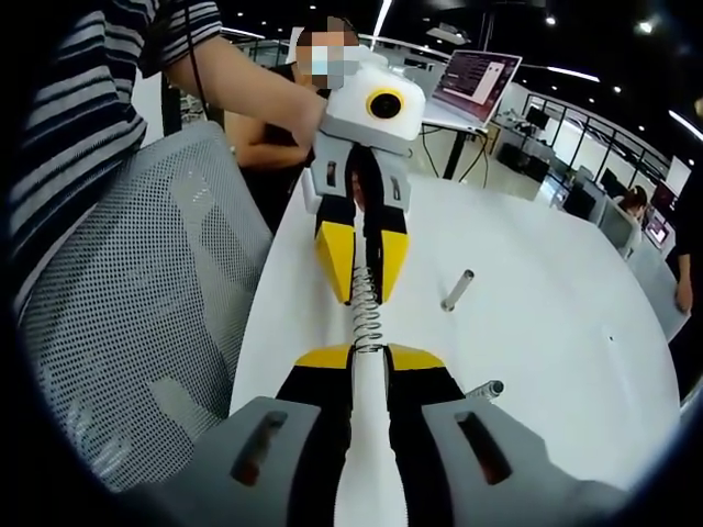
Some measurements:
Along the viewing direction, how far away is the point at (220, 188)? 8.2 inches
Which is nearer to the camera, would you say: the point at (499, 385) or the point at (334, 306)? the point at (499, 385)
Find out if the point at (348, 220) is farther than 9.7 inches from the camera no
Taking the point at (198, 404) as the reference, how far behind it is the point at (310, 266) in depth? 6.2 inches
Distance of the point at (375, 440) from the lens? 5.6 inches
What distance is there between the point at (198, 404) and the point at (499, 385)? 10.3 inches
